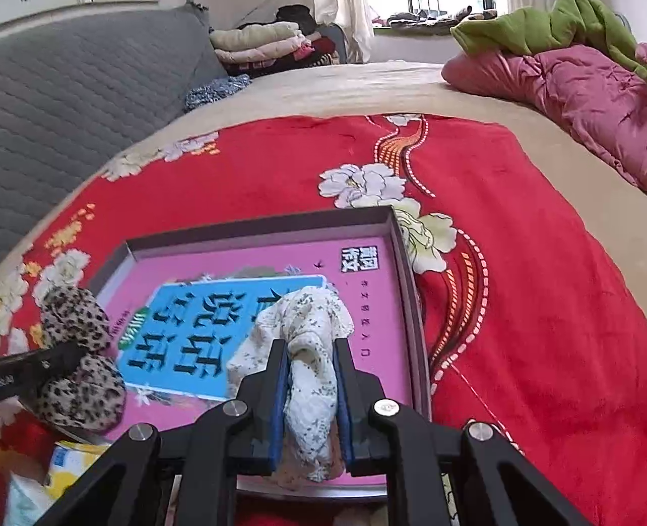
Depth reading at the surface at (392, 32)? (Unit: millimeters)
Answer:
approximately 2072 mm
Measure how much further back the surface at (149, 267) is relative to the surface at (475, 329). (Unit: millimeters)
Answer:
approximately 117 mm
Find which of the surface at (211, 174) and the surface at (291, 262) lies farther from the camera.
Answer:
the surface at (211, 174)
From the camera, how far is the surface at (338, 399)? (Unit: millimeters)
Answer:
approximately 87 mm
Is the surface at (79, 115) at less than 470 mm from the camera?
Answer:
no
